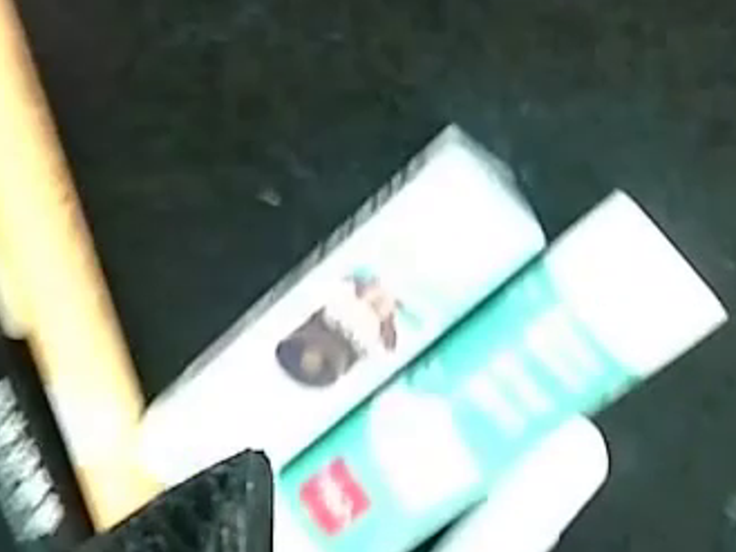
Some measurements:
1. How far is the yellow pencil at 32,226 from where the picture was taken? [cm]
14.0 centimeters
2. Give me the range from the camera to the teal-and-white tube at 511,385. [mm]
134 millimeters
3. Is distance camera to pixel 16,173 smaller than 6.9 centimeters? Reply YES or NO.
NO
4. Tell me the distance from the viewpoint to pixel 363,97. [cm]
14.1 centimeters
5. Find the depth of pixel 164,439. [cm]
14.7 centimeters
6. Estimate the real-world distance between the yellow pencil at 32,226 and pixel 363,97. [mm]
50 millimeters
